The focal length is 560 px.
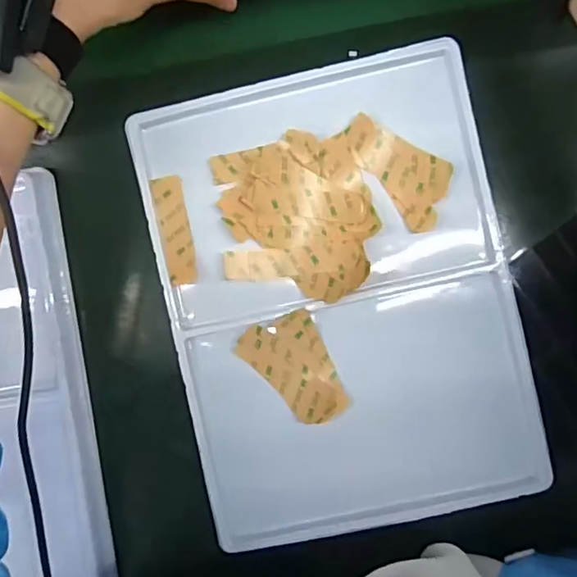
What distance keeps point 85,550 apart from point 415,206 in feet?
1.11

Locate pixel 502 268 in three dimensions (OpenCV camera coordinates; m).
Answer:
(0.149, -0.014, 0.387)

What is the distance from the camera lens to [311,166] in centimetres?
39.3

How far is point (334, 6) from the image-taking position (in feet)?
1.36

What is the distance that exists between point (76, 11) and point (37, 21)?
0.04m

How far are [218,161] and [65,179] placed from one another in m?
0.12

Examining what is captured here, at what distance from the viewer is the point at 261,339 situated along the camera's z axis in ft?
1.30

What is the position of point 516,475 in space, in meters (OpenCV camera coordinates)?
(0.161, 0.132, 0.393)

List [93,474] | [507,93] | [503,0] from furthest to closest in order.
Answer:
[507,93], [93,474], [503,0]

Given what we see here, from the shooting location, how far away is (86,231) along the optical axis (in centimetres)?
42.6

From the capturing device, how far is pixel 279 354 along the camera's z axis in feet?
1.32

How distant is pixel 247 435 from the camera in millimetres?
414

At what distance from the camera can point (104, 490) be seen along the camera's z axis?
41.5cm

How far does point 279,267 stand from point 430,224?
0.362 ft

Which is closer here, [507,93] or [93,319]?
[93,319]

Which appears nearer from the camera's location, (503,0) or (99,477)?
(503,0)

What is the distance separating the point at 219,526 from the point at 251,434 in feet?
0.22

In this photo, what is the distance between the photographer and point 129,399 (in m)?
0.43

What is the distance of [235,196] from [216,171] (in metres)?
0.02

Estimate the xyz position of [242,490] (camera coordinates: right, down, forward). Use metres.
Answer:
(-0.034, 0.148, 0.407)

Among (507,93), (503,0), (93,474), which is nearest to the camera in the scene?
(503,0)

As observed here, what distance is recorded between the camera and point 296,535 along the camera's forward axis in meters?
0.41

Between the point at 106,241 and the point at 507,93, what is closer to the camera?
the point at 106,241
